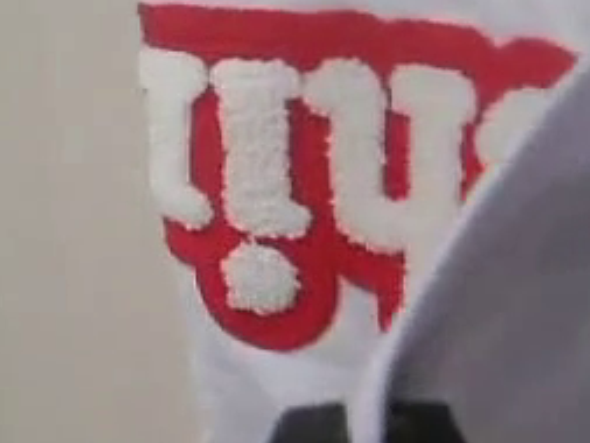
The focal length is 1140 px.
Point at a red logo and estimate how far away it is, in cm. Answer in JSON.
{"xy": [320, 143], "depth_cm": 26.8}
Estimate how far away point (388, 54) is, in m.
0.258
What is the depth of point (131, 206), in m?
0.376
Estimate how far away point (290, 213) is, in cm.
27.5
